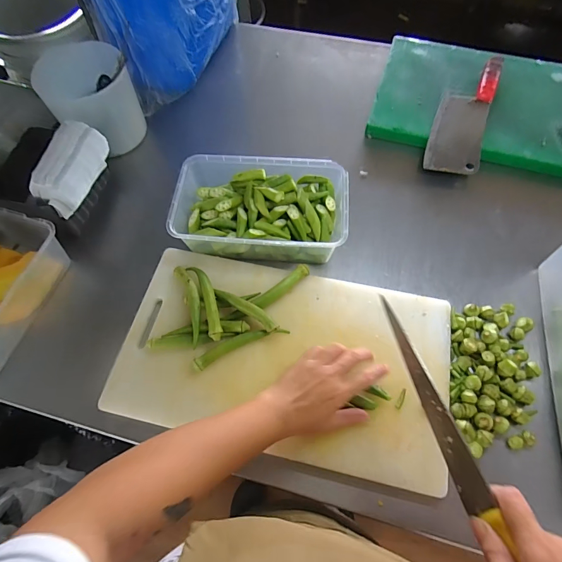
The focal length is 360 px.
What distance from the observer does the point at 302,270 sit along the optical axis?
20.51 inches

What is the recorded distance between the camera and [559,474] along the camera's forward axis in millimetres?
433

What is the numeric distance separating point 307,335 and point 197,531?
0.30 meters

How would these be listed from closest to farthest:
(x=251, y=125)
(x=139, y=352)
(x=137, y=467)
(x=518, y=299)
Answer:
(x=137, y=467) → (x=139, y=352) → (x=518, y=299) → (x=251, y=125)

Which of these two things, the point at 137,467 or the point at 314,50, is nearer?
the point at 137,467

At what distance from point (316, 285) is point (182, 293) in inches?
7.56

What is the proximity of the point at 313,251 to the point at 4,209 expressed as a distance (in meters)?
0.45

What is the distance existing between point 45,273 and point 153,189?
27.8cm

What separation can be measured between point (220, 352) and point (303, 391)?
12.9cm

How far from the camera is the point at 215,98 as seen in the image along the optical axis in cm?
78.4

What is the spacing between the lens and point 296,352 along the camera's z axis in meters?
0.49

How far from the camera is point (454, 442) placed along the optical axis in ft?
1.14

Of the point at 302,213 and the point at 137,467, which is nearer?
the point at 137,467

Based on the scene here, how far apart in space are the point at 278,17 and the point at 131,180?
1963mm

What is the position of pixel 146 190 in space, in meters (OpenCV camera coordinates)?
(-0.264, -0.178, 0.706)

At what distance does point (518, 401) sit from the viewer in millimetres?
458

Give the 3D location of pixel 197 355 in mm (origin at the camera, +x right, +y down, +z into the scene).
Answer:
(-108, 98, 468)

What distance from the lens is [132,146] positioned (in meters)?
0.67

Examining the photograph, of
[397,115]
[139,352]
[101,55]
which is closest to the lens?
[139,352]

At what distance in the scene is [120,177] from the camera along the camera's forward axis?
26.03 inches

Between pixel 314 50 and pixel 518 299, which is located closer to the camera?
pixel 518 299

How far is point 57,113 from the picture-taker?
1.936ft

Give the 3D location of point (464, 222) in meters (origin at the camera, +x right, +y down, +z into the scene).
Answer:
(0.302, -0.096, 0.591)
